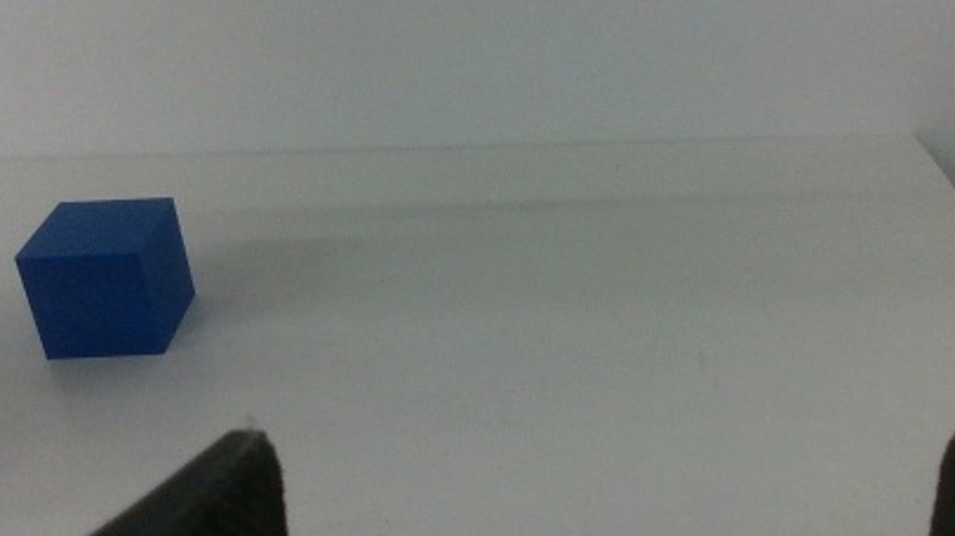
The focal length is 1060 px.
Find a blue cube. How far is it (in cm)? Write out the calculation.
Pixel: (104, 264)
Edges: (25, 282), (189, 274)
Apparent size = √((189 − 25)² + (282 − 274)²) = 164 px
Physical size ≈ 6.8 cm
Distance from the camera = focal length × physical size ÷ apparent size = 1060 × 6.8 ÷ 164 = 44.0 cm
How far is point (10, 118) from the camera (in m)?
0.641
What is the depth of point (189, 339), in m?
0.469
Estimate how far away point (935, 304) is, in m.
0.475
